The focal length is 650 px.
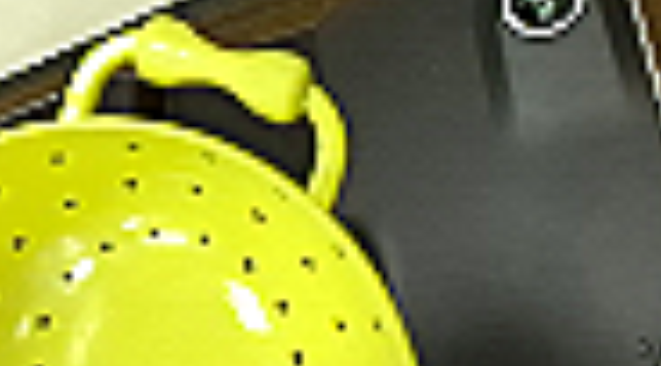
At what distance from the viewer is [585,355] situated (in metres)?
0.384

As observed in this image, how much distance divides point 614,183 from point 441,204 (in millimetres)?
108

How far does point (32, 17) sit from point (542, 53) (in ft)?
2.471

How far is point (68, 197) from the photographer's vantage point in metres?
0.155

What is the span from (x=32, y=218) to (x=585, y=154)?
0.350m

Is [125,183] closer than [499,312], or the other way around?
[125,183]

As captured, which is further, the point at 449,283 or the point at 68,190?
the point at 449,283

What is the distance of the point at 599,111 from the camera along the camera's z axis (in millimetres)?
417

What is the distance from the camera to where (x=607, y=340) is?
1.254ft

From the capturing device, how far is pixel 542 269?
40.8 centimetres

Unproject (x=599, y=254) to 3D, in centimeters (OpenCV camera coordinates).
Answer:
(16.3, 4.3, 39.7)

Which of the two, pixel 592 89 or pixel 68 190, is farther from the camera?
pixel 592 89

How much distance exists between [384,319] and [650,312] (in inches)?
12.13

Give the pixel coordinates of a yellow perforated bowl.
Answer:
[104,340]

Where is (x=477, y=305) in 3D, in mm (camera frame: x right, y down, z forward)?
(94, 77, 419)

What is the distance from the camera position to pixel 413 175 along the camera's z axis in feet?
1.495

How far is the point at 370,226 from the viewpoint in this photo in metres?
0.460

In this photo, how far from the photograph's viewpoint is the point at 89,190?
155 millimetres
